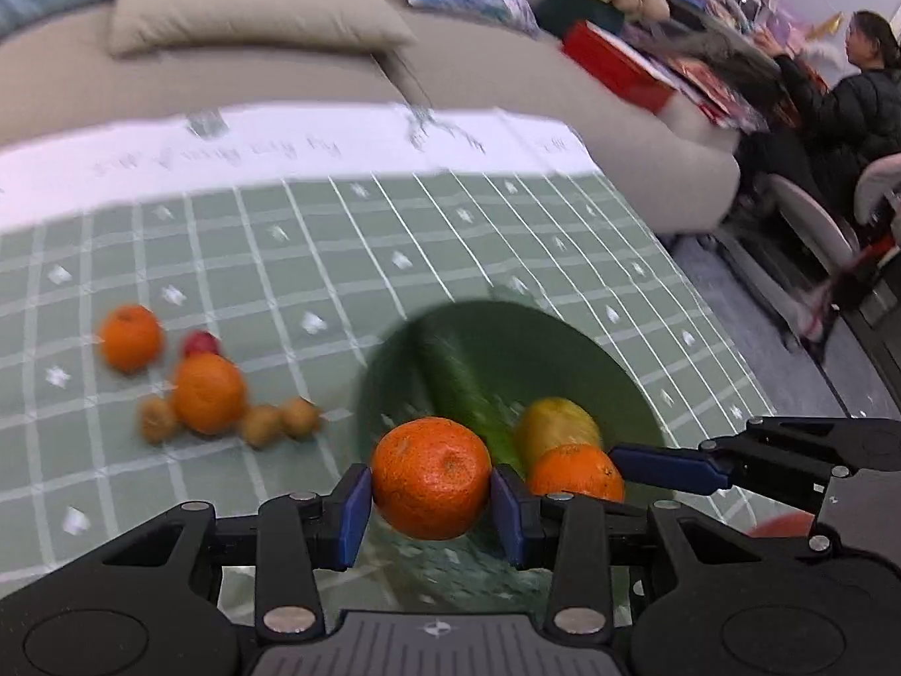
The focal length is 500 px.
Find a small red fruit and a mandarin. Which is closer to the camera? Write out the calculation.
Small red fruit: pixel (201, 344), depth ≈ 28.5 cm
Mandarin: pixel (431, 476), depth ≈ 14.6 cm
Depths: 14.6 < 28.5
Closer: mandarin
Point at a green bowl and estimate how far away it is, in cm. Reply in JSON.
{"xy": [574, 354], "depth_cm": 32.6}
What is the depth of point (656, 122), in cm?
96.3
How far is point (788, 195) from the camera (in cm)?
124.9
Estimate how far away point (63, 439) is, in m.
0.240
